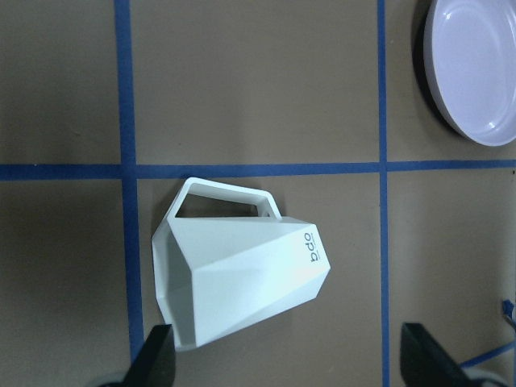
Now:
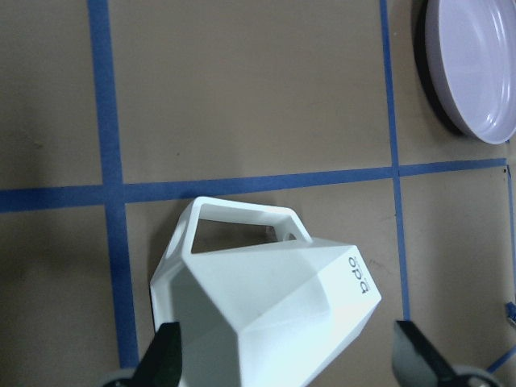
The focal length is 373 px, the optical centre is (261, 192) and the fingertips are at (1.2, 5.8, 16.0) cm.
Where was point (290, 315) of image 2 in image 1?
[238, 266]
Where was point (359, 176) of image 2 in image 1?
[345, 169]
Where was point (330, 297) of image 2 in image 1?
[280, 259]
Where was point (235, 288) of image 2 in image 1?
[199, 243]
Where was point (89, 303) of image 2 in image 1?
[106, 249]
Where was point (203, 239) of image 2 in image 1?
[197, 210]
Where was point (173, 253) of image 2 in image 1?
[165, 217]
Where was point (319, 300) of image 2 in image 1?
[268, 259]
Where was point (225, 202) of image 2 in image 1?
[211, 183]
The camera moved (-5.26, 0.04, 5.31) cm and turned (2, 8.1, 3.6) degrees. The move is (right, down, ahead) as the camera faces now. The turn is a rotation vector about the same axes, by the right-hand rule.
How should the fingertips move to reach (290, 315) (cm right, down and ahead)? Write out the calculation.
In image 1: (238, 266)
Lens distortion: small
Without the rotation = (238, 266) rotated by (-2, -8.1, -3.6) degrees = (189, 284)
Shift in x = 189 − 290 = -101 px
Pixels from centre = 189 − 261 = -72 px
Depth = (focal length × move right − pixels from centre × move ahead) / shift = (373 × (-5.26) − (-72) × 5.31) / (-101) = (-1961.98 − (-382.32)) / (-101) = -1579.66 / (-101) = 15.6 cm
Right of the camera = (x − centre x) × depth / focal length = (290 − 261) × 15.6 / 373 = 1.2 cm
Down from the camera = (y − centre y) × depth / focal length = (315 − 192) × 15.6 / 373 = 5.1 cm
From the fingertips = (right, down, depth) − fingertips = (1.2, 5.1, 15.6) − (1.2, 5.8, 16.0) = (0.0, -0.7, -0.4) cm
Between the fingers? yes
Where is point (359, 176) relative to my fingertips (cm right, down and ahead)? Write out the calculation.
In image 1: (345, 169)
Lens distortion: small
Without the rotation = (345, 169) rotated by (-2, -8.1, -3.6) degrees = (290, 179)
Shift in x = 290 − 359 = -69 px
Pixels from centre = 290 − 261 = 29 px
Depth = (focal length × move right − pixels from centre × move ahead) / shift = (373 × (-5.26) − 29 × 5.31) / (-69) = (-1961.98 − 153.99) / (-69) = -2115.97 / (-69) = 30.7 cm
Right of the camera = (x − centre x) × depth / focal length = (359 − 261) × 30.7 / 373 = 8.1 cm
Down from the camera = (y − centre y) × depth / focal length = (176 − 192) × 30.7 / 373 = -1.3 cm
From the fingertips = (right, down, depth) − fingertips = (8.1, -1.3, 30.7) − (1.2, 5.8, 16.0) = (6.9, -7.1, 14.7) cm
Between the fingers? no
